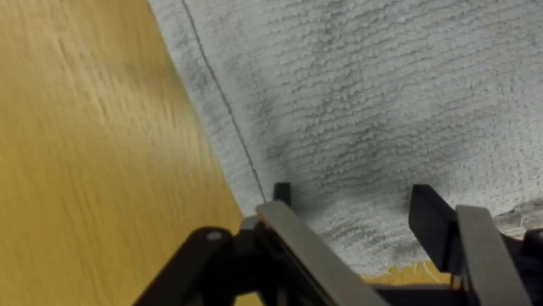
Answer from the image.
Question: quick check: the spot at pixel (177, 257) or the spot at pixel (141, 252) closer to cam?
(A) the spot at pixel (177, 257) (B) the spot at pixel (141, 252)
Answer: A

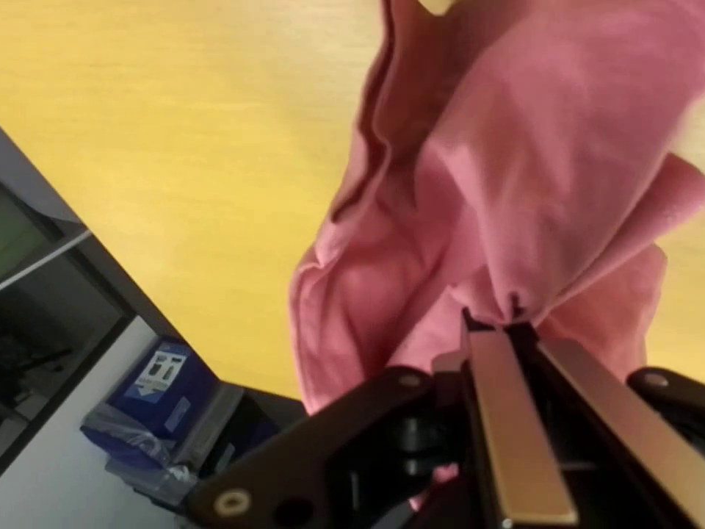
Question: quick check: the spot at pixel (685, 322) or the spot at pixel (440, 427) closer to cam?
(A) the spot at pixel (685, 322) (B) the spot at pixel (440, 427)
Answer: B

